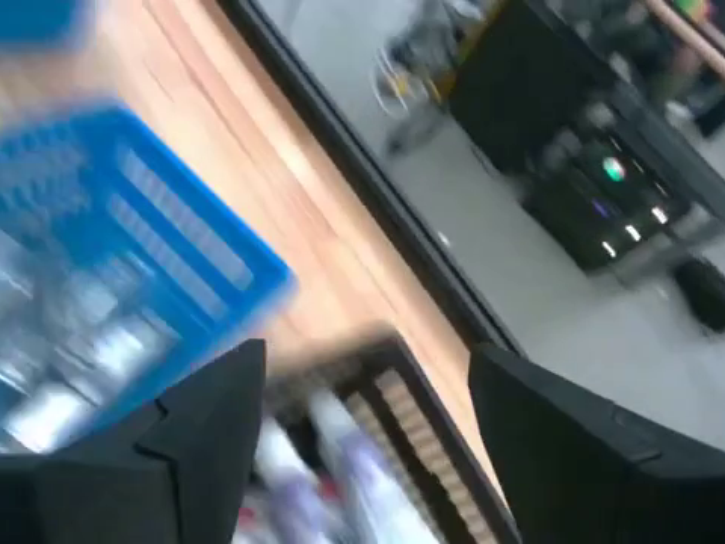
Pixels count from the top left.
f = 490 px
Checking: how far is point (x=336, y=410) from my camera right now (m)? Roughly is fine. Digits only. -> 0.21
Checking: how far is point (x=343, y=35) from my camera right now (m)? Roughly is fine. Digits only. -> 2.36
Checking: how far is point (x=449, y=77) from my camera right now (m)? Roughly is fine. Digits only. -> 2.24
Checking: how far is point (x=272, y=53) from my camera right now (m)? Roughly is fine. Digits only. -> 0.36
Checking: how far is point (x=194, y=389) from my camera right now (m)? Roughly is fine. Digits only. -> 0.08
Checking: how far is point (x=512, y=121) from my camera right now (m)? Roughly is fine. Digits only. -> 2.19
